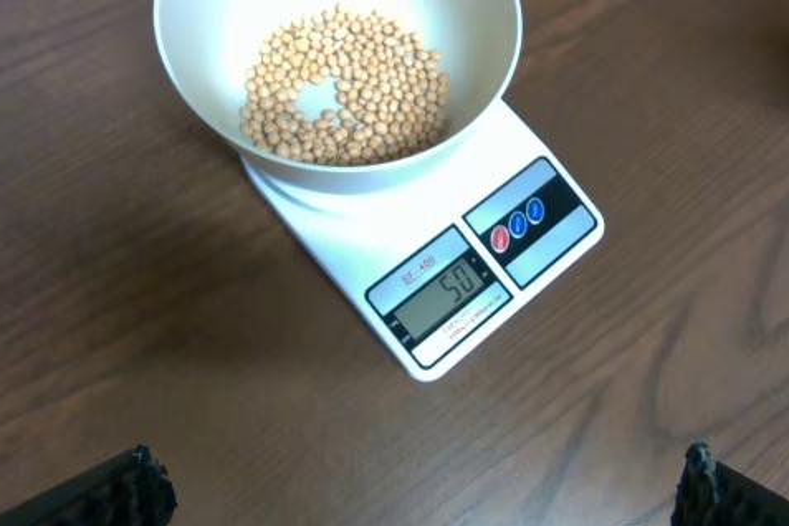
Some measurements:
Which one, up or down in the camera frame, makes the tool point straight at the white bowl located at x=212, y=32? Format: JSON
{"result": "up"}
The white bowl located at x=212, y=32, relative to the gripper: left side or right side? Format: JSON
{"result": "left"}
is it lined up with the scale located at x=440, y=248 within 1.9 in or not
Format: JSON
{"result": true}
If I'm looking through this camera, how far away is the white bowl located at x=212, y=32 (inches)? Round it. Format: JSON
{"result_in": 11}
